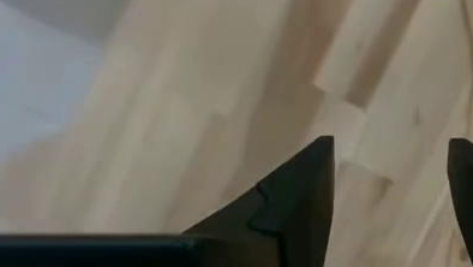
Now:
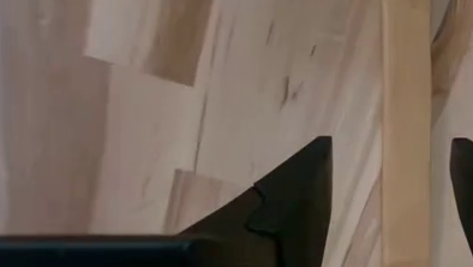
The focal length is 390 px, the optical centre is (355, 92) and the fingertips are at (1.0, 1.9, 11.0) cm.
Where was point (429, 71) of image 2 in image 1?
out of view
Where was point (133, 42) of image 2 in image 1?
[339, 81]
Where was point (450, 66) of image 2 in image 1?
out of view
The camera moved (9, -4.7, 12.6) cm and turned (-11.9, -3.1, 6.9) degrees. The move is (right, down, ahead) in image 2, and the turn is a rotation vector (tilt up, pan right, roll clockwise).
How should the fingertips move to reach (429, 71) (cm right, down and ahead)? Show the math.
In image 1: out of view, so can't triangulate
Depth by eye ≈ 16.2 cm
Right of the camera = (x - centre x) × depth / focal length = (429 - 355) × 16.2 / 390 = 3.1 cm
Down from the camera = (y - centre y) × depth / focal length = (71 - 92) × 16.2 / 390 = -0.9 cm
From the fingertips = (right, down, depth) - fingertips = (3.1, -0.9, 16.2) - (1.0, 1.9, 11.0) = (2.1, -2.8, 5.2) cm
Between the fingers? no
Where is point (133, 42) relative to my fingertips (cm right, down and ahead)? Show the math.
In image 1: (339, 81)
Lens distortion: small
With the camera's turn undone = (339, 81) rotated by (11.9, 3.1, -6.9) degrees = (354, -1)
Shift in x = 354 - 133 = 221 px
Pixels from centre = 354 - 355 = -1 px
Depth = (focal length × move right - pixels from centre × move ahead) / shift = (390 × 9 - (-1) × 12.6) / 221 = (3510 - (-12.6)) / 221 = 3522.6 / 221 = 15.9 cm
Right of the camera = (x - centre x) × depth / focal length = (133 - 355) × 15.9 / 390 = -9.1 cm
Down from the camera = (y - centre y) × depth / focal length = (42 - 92) × 15.9 / 390 = -2.0 cm
From the fingertips = (right, down, depth) - fingertips = (-9.1, -2.0, 15.9) - (1.0, 1.9, 11.0) = (-10.1, -3.9, 4.9) cm
Between the fingers? no
